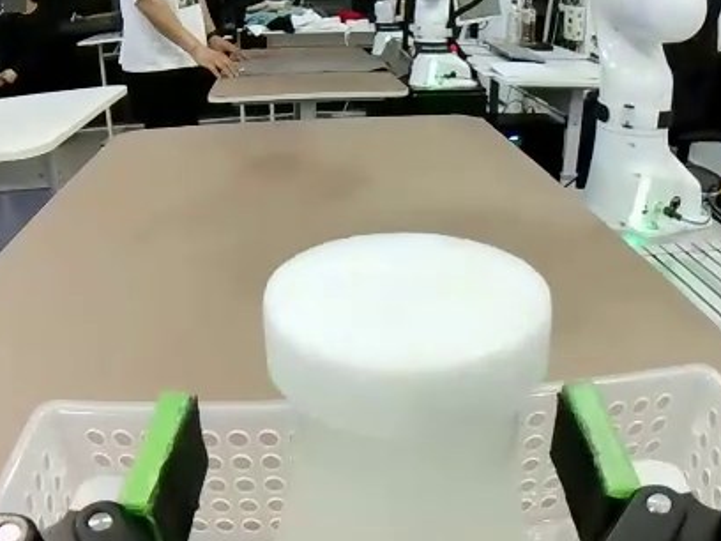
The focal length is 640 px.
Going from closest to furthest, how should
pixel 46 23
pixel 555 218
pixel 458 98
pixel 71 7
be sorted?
pixel 555 218
pixel 458 98
pixel 46 23
pixel 71 7

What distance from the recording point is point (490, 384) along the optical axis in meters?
0.106

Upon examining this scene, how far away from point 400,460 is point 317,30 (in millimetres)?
3780

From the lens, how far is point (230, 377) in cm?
38.2

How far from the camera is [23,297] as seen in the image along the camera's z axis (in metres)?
0.470

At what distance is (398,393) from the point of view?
0.339ft

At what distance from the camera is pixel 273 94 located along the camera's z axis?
1.812 metres

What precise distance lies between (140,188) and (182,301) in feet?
0.975

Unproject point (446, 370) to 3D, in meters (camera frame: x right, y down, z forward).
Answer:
(0.014, 0.016, 0.103)

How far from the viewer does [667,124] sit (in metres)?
0.840

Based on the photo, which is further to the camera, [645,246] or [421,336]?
[645,246]

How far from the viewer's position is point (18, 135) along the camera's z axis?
1.014 meters

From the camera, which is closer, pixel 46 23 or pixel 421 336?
pixel 421 336

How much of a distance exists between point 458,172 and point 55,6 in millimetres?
4419

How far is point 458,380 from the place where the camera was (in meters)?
0.103

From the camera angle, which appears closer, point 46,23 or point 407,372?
point 407,372

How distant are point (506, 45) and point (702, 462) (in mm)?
2598

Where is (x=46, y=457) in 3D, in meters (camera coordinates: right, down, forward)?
(-0.125, 0.076, 0.228)

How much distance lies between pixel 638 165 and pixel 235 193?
1.855 ft

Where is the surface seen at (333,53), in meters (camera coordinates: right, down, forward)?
(-0.116, -0.887, 2.523)

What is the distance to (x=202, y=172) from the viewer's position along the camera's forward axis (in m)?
0.766

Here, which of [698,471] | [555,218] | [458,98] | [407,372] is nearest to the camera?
[407,372]

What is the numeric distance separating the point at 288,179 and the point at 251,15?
11.737 ft
